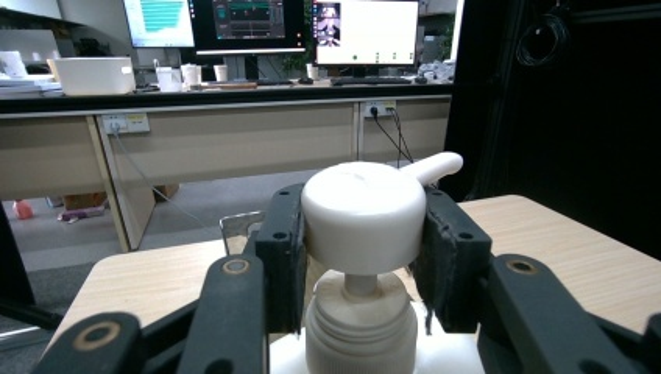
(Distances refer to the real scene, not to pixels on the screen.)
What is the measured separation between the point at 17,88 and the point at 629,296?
195.3cm

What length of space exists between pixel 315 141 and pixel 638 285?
1444 millimetres

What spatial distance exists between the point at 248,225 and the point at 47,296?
1.430 m

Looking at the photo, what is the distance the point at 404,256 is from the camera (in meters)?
0.087

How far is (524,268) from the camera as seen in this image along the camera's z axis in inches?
2.80

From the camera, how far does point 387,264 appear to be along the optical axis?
86mm

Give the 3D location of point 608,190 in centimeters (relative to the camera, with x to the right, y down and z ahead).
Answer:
(94.5, 1.2, 114.0)

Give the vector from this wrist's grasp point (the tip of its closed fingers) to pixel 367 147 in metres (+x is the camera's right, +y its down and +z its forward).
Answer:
(0.189, -0.227, 1.738)

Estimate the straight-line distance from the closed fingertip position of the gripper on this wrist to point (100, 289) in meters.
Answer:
0.474

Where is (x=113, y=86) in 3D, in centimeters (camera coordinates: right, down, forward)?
(-90.4, -42.0, 139.4)

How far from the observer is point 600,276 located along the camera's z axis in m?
0.478

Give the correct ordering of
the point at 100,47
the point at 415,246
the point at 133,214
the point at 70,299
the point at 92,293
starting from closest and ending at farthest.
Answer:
the point at 415,246 → the point at 92,293 → the point at 70,299 → the point at 133,214 → the point at 100,47

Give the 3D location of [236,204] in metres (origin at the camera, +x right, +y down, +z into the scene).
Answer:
(-0.611, 0.113, 2.187)

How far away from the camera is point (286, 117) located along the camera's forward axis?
166.7cm

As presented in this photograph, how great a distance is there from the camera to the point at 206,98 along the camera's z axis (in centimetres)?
107.9

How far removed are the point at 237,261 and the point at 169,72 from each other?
175.0cm

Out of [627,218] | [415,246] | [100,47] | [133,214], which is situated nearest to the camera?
[415,246]

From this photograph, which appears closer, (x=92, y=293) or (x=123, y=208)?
(x=92, y=293)

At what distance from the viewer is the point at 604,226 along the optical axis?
1172mm

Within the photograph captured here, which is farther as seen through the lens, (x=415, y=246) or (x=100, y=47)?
(x=100, y=47)

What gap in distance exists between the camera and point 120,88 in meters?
1.403

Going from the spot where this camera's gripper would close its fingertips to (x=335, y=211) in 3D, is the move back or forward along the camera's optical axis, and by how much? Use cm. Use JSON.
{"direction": "back", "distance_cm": 3.0}

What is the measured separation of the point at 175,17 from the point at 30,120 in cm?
277.6

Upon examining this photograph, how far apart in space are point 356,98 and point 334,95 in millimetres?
87

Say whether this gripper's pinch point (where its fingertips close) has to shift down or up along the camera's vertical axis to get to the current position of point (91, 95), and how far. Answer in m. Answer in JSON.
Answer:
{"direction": "up", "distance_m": 0.272}

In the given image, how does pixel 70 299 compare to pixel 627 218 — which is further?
pixel 70 299

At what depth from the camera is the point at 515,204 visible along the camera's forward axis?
2.271 ft
